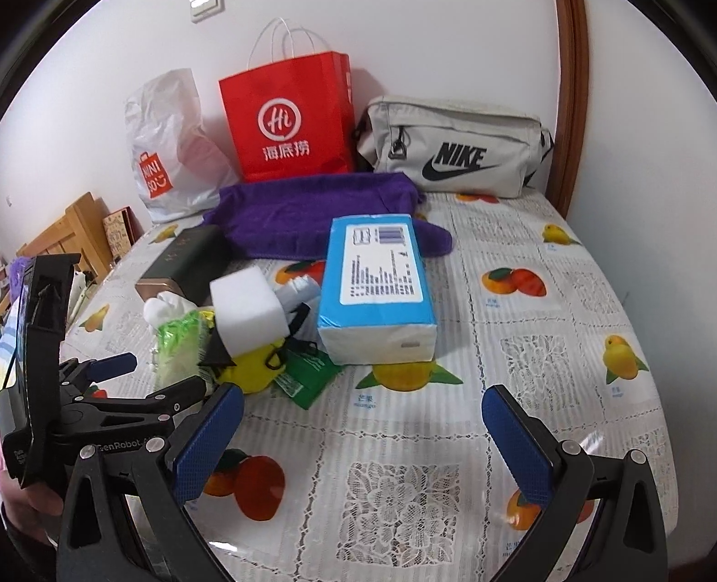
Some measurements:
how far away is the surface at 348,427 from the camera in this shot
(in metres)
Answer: The depth is 0.195 metres.
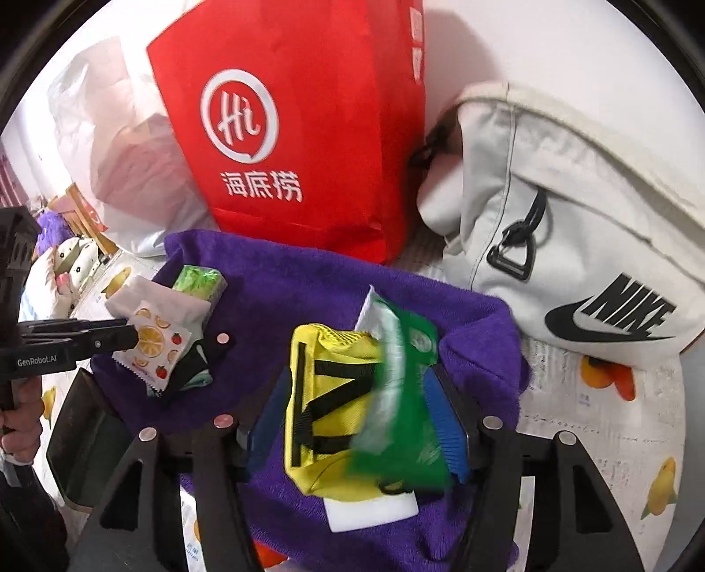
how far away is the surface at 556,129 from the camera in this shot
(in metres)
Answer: The depth is 0.102 metres.
